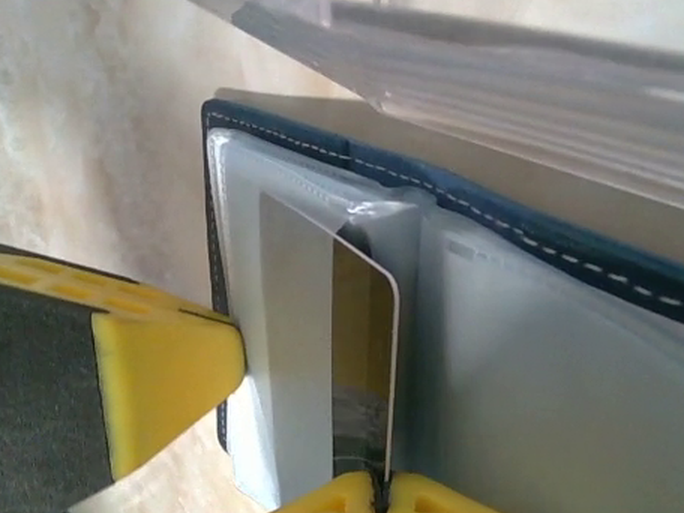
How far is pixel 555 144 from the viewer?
0.278 ft

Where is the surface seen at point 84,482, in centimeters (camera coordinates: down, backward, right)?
(4.5, -11.9, -5.1)

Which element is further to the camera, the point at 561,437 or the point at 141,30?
the point at 141,30

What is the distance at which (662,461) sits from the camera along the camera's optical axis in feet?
0.222

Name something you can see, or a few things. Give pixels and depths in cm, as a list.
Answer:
- credit card (365, 353): 9.8 cm

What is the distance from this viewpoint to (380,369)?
0.312 feet

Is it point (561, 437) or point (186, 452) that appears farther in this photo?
point (186, 452)

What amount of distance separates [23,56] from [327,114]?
7.23 inches

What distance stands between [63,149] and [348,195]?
0.174 meters

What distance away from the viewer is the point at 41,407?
0.115m

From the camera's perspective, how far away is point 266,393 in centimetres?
13.9

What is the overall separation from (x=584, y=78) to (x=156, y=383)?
3.85 inches

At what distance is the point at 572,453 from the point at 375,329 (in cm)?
3.5

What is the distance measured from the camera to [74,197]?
0.238 meters

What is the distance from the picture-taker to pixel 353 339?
0.101m

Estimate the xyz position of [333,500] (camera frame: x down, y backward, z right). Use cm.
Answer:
(3.4, -8.0, -0.1)

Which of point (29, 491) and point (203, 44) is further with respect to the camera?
point (203, 44)

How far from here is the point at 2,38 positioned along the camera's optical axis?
259 mm
